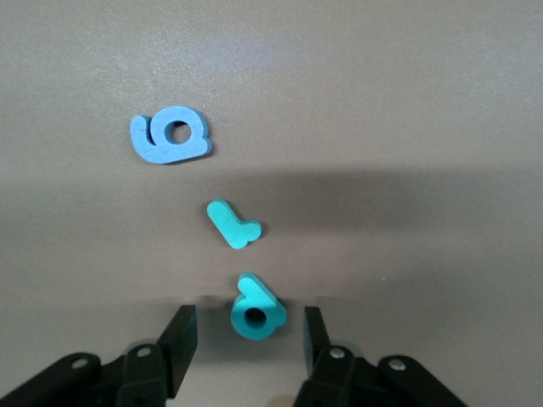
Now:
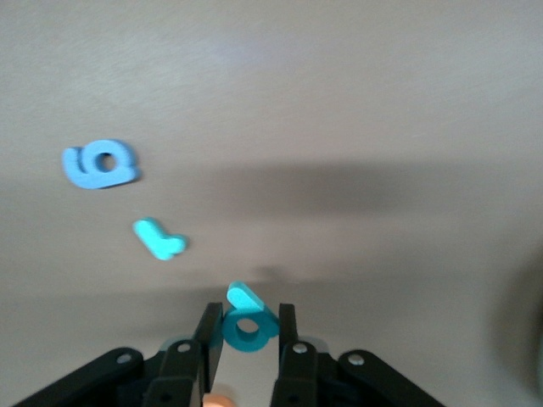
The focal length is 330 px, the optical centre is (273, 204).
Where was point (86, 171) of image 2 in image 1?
[155, 143]
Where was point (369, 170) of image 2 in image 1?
[483, 147]
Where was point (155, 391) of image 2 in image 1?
on the gripper
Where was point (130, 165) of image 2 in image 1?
[204, 137]
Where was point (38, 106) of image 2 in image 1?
[104, 68]
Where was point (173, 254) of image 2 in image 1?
[249, 243]
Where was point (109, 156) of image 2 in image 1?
[182, 125]
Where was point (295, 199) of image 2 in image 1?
[393, 181]
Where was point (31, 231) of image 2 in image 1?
[90, 213]
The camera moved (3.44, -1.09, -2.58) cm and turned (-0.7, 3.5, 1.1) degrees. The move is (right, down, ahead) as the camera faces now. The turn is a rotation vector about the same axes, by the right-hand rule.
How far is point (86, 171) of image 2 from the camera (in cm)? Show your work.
Match in image 1: (155, 143)
Lens distortion: small
Without the rotation = (155, 143) rotated by (0.7, -3.5, -1.1) degrees = (130, 140)
Shift in x = 130 - 86 = 44 px
Pixels from centre = 130 - 273 = -143 px
Depth = (focal length * move right - pixels from centre * move ahead) / shift = (330 * 3.44 - (-143) * (-2.58)) / 44 = (1135.2 - 368.94) / 44 = 766.26 / 44 = 17.4 cm
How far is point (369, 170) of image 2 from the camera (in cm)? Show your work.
Match in image 1: (483, 147)
Lens distortion: small
Without the rotation = (483, 147) rotated by (0.7, -3.5, -1.1) degrees = (455, 141)
Shift in x = 455 - 369 = 86 px
Pixels from centre = 455 - 273 = 182 px
Depth = (focal length * move right - pixels from centre * move ahead) / shift = (330 * 3.44 - 182 * (-2.58)) / 86 = (1135.2 - (-469.56)) / 86 = 1604.76 / 86 = 18.7 cm
